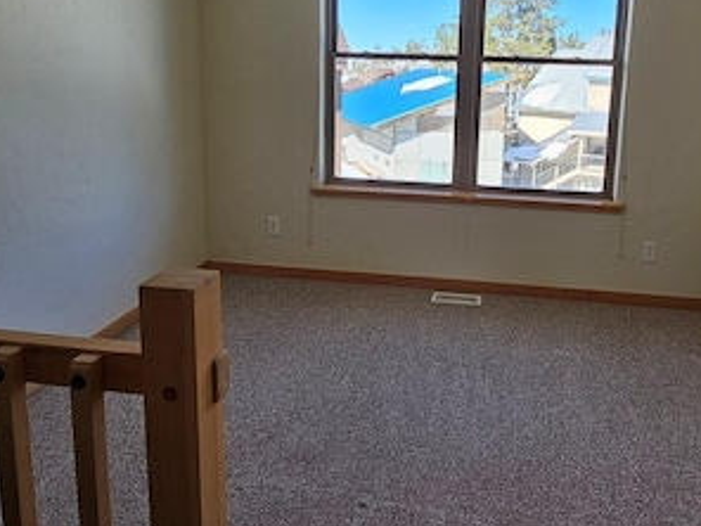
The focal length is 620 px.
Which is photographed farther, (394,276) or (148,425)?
(394,276)

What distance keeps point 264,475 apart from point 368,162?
217 centimetres

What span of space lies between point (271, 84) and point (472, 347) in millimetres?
2003

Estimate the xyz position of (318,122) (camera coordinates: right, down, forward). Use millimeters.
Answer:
(-180, -909, 3823)

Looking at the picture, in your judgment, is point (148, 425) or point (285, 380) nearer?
point (148, 425)

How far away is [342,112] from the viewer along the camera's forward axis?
3.91m

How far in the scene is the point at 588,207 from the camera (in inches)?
139

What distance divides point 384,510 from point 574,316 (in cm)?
187

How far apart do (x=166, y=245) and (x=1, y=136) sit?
1.40 m

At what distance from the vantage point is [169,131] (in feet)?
12.2

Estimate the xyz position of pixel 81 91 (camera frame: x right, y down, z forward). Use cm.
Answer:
(-123, -83, 295)

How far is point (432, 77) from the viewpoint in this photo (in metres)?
3.65

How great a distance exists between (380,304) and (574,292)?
3.90 feet

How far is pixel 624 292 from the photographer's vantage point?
3.64m

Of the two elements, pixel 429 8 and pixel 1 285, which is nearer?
pixel 1 285

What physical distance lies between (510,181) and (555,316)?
2.82ft

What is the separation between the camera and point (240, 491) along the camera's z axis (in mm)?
2275

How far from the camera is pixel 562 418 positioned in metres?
2.61

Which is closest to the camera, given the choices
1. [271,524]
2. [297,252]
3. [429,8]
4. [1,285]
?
[271,524]

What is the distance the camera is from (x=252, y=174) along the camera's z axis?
160 inches

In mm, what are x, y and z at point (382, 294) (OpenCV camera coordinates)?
(227, 163, 3894)

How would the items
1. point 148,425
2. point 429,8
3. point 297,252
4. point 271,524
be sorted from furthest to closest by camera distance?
point 297,252
point 429,8
point 271,524
point 148,425

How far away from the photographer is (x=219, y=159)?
13.4 feet
